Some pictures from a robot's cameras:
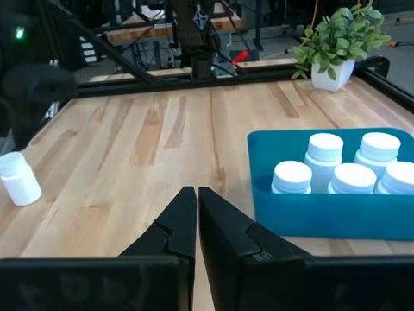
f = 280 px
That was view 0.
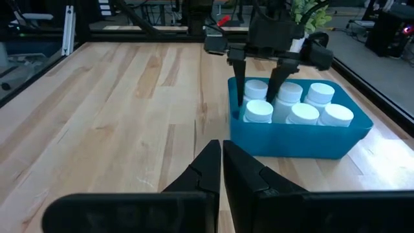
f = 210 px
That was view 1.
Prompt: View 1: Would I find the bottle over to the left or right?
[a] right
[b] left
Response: [a]

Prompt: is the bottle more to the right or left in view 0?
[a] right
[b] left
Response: [b]

